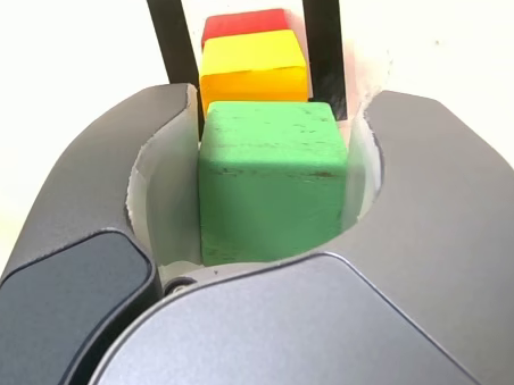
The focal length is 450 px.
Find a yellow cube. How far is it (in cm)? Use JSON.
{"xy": [257, 66], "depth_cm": 16.9}
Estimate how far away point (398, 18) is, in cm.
22.9
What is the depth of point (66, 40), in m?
0.249
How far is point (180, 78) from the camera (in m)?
0.256
